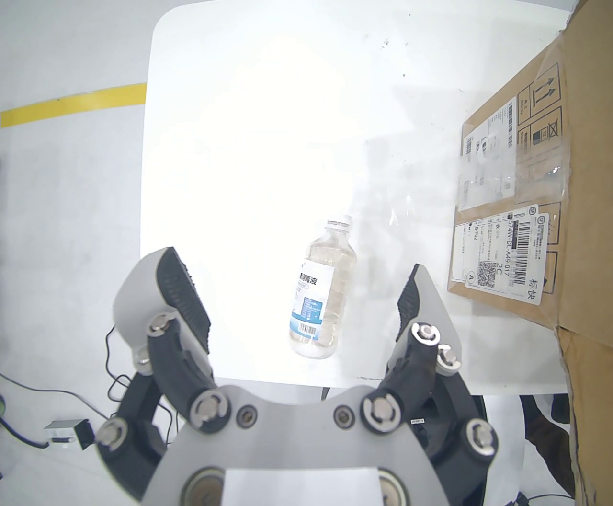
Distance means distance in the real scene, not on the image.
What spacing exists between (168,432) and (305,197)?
1.265 meters

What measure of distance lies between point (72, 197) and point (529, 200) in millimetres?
1547

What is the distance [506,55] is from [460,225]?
0.271m

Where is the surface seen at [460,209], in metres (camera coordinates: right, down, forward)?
(0.221, -0.062, 0.302)

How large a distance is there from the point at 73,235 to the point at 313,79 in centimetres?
130.3

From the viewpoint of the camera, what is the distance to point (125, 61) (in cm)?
101.0

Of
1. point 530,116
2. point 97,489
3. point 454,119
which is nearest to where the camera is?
point 530,116

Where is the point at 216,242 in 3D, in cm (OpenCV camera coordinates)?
(-12.5, -2.0, 35.1)

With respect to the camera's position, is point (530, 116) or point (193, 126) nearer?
point (530, 116)

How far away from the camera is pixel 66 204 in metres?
1.031

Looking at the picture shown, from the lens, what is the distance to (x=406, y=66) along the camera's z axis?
0.317 meters

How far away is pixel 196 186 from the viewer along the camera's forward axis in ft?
1.156

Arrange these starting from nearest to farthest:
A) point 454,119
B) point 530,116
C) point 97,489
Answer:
1. point 530,116
2. point 454,119
3. point 97,489

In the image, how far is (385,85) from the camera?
1.055ft

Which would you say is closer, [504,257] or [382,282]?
[504,257]

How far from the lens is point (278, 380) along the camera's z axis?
1.142 ft

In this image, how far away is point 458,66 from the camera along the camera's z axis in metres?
0.307

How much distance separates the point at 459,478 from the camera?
2.15 inches

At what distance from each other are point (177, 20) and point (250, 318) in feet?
1.652

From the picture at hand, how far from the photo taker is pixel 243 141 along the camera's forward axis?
1.130ft

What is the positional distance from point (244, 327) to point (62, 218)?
4.222 feet

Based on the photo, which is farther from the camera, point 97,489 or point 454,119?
point 97,489

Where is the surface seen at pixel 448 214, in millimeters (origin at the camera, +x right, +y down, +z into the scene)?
(212, -57, 316)
